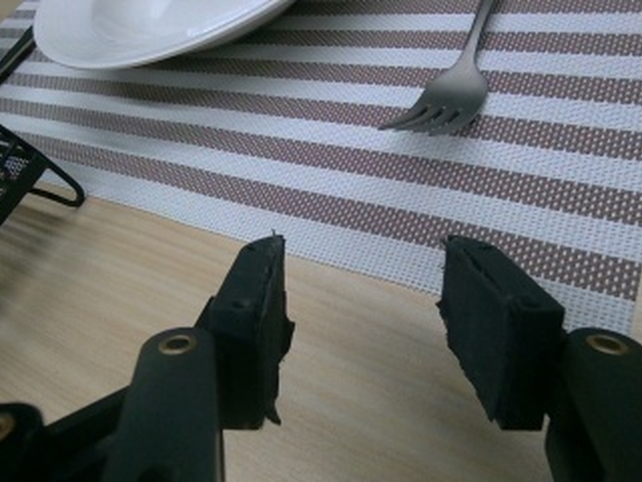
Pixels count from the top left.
depth from camera for the fork near <454, 95>
Use cm. A rough figure will do. Return JSON.
Answer: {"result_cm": 16}
Assess if pixel <91, 209> is at a larger distance from the camera than pixel <319, 412>. Return JSON.
Answer: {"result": true}
How far from the camera would you say pixel <163, 161> is (cm)? A rough figure will do. Return JSON.
Answer: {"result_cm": 20}
how far apart pixel <39, 314> and the fork near <454, 95>
Use cm. A rough figure will do. Return JSON.
Answer: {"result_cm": 18}
Compute the depth of pixel <61, 107> in camera coordinates. Use cm. A rough figure will do. Return JSON.
Answer: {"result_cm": 26}
How far does pixel <71, 103> lie from the point of view of this shot (cm)? A rough figure will do. Return JSON.
Answer: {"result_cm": 25}
